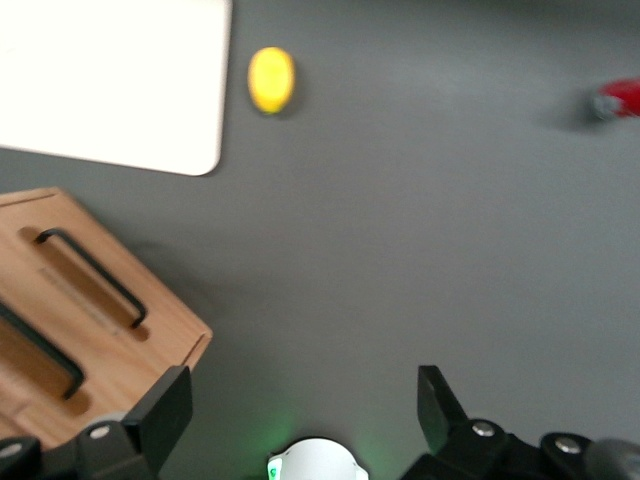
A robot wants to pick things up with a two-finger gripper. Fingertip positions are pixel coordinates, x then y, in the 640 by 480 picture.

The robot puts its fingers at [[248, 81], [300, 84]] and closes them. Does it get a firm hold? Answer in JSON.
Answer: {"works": true}

